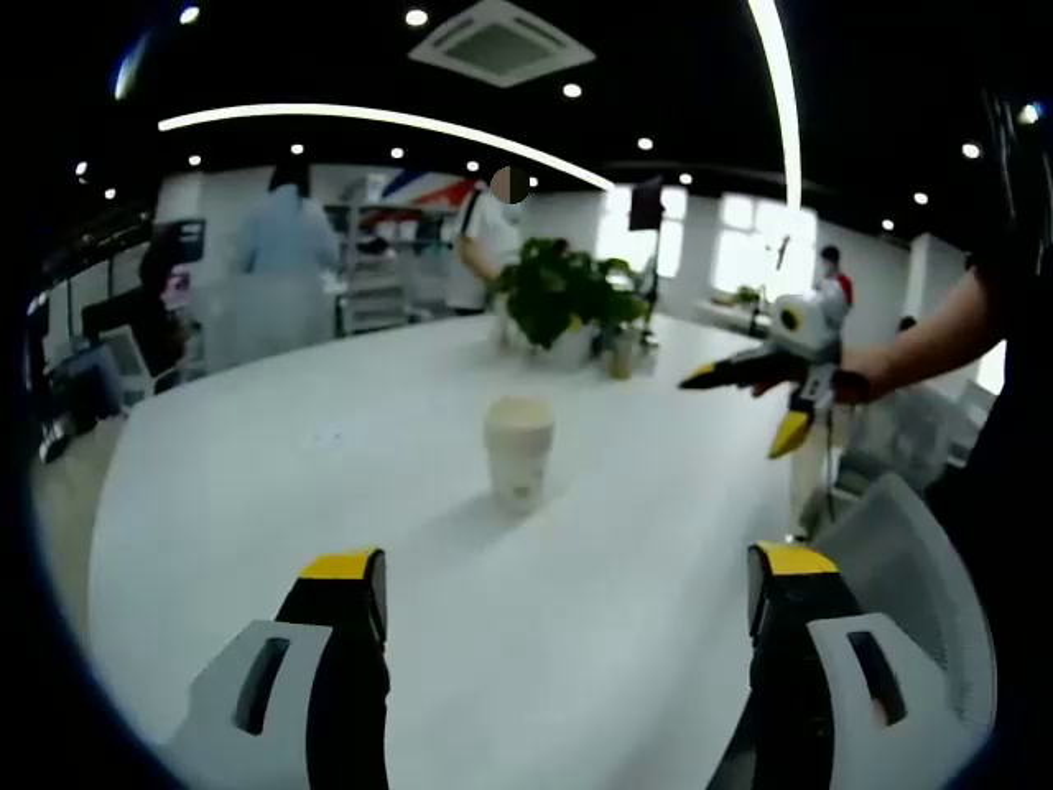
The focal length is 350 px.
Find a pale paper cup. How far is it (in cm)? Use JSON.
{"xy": [517, 448], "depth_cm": 32.7}
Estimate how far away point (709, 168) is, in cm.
371.2
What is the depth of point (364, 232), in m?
4.010
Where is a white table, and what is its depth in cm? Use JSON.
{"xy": [331, 492], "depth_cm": 34.3}
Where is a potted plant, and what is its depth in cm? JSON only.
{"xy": [570, 297], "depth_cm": 72.5}
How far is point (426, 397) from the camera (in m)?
0.618
